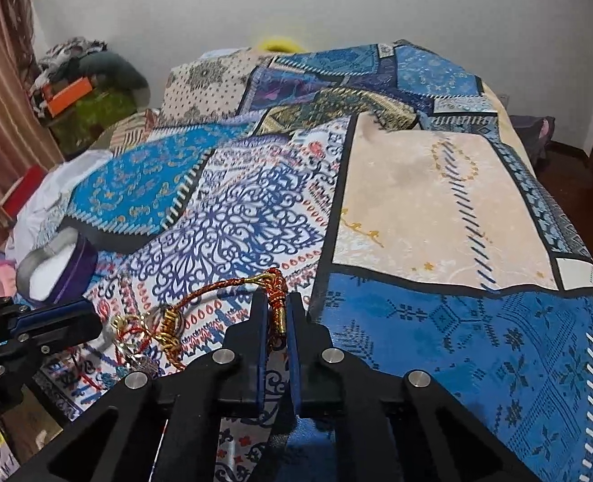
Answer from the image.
Query: depth of the orange box at 68,93
Result: 96.2 centimeters
Query: So how far away from us is the bedspread at 438,206 in this picture?
Result: 19.4 centimeters
Query: Has pixel 445,376 got more than 5 centimeters of space between it and the camera? Yes or no?
Result: Yes
Query: So which is further, pixel 306,149 or pixel 346,229?
Result: Pixel 306,149
Query: Need depth of pixel 445,290 from the camera.
Result: 14.0 centimeters
Query: What's the camera's distance to pixel 255,99?
Result: 55.0 centimeters
Query: Which one is farther, camera-wise: pixel 66,415 or pixel 491,300?
Result: Pixel 491,300
Query: Estimate, in the real 3D scene, the distance from the bedspread at 438,206 to the orange box at 68,93.
Result: 171.2 centimeters
